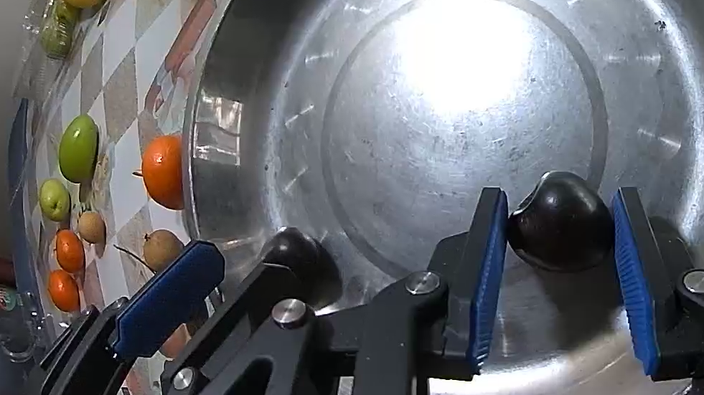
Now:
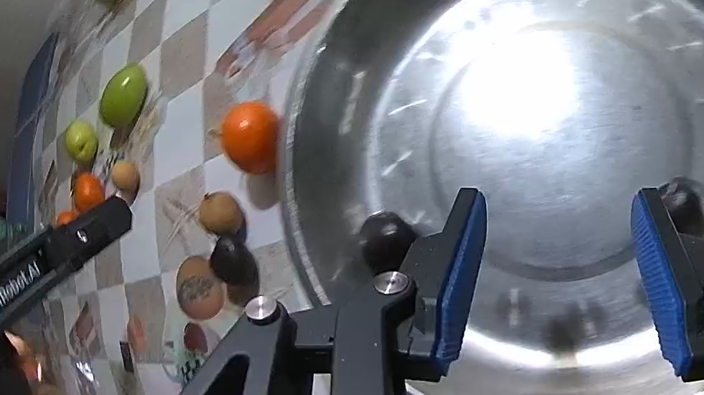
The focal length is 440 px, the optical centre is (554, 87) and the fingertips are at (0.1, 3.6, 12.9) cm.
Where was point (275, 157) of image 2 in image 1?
[182, 190]
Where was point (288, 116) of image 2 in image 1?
[186, 145]
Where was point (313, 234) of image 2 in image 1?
[224, 265]
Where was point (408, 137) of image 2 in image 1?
[304, 150]
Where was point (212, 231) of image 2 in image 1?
[154, 270]
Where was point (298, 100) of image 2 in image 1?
[192, 127]
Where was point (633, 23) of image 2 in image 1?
out of view
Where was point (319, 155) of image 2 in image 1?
[222, 182]
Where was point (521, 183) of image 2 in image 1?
[413, 187]
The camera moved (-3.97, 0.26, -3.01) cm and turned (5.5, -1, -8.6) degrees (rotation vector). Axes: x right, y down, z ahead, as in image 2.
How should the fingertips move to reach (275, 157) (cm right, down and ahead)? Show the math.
Match in image 1: (182, 190)
Lens distortion: too large to triangulate
Depth by eye ~ 18.3 cm
Right of the camera ~ -13.7 cm
Down from the camera ~ 3.4 cm
Offset = (right, down, depth) - fingertips = (-13.7, 3.4, 18.3) - (0.1, 3.6, 12.9) = (-13.8, -0.2, 5.4) cm
Between the fingers? no
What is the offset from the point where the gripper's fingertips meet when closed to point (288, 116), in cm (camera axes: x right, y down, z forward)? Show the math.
Match in image 1: (186, 145)
Lens distortion: too large to triangulate
Depth by eye ~ 16.9 cm
Right of the camera ~ -11.8 cm
Down from the camera ~ 1.3 cm
Offset = (right, down, depth) - fingertips = (-11.8, 1.3, 16.9) - (0.1, 3.6, 12.9) = (-11.9, -2.3, 4.0) cm
Between the fingers? no
